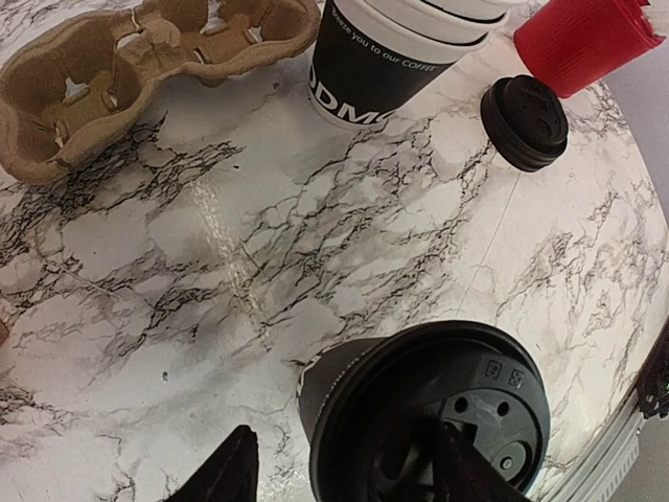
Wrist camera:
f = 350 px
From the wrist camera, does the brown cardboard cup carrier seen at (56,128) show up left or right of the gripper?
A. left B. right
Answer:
A.
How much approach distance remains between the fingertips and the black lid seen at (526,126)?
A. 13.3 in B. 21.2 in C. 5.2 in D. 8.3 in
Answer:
D.
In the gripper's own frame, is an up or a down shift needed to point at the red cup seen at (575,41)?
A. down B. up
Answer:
B.
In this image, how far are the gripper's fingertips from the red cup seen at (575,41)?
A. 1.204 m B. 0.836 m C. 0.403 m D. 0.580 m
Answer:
C.
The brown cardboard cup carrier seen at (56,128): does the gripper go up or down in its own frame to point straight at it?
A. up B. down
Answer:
A.
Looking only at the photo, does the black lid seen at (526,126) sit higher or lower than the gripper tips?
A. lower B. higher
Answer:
B.
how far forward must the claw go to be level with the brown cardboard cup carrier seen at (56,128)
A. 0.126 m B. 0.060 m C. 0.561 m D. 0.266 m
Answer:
A.
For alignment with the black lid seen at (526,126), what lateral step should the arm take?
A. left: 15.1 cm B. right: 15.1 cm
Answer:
B.
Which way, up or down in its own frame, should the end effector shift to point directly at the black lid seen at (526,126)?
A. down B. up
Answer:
B.
